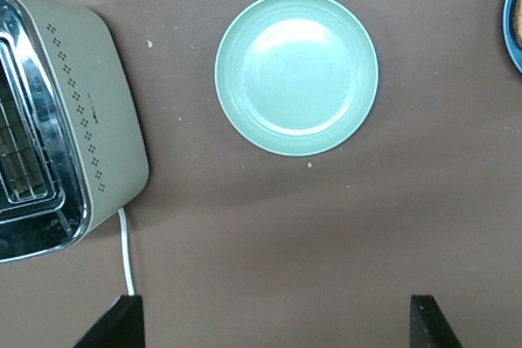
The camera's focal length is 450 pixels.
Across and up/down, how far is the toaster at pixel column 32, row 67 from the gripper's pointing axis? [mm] 231 millimetres to the left / 100 millimetres up.
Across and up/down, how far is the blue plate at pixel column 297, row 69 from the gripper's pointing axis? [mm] 3 millimetres to the left / 106 millimetres up.
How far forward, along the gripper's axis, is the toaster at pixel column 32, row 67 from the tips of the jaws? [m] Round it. About 0.24 metres.
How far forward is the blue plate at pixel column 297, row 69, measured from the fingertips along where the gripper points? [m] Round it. About 0.41 metres.
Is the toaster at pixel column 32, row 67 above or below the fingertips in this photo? Above.
